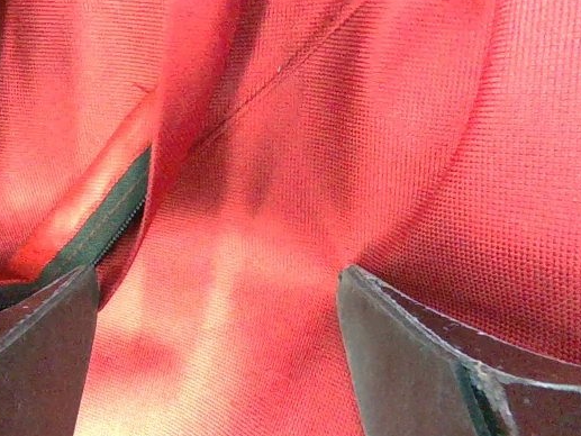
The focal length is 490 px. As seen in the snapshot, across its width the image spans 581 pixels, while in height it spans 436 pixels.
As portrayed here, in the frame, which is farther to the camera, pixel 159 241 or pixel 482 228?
pixel 159 241

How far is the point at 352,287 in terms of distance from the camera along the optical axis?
13.5 cm

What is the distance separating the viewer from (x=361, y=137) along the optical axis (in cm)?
13.5

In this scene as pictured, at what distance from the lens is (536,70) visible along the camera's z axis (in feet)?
0.395

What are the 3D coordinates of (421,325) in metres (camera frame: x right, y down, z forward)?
(0.025, 0.021, 0.100)

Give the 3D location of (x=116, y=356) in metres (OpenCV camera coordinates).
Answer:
(-0.066, 0.053, 0.176)

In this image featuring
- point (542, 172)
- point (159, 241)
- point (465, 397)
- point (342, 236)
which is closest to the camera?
point (465, 397)

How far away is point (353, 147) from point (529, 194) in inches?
1.72

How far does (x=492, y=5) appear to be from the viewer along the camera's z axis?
0.401 ft

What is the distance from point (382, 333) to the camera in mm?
112

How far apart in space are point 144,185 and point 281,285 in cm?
5.5

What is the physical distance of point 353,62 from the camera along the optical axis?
0.133m

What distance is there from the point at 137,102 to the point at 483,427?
0.131 meters

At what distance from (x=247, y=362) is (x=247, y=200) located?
0.054 m

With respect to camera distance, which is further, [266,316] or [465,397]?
[266,316]

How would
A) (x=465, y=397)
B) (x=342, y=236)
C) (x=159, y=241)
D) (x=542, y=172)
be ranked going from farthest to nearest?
(x=159, y=241) → (x=342, y=236) → (x=542, y=172) → (x=465, y=397)

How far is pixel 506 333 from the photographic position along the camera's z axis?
132 mm

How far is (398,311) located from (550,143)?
0.178 ft

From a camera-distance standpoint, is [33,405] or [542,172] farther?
[542,172]

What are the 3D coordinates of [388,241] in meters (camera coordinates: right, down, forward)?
(0.027, 0.006, 0.140)

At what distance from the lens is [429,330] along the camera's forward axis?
96 mm

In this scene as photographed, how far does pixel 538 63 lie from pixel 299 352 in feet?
0.335

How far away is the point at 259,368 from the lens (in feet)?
0.525
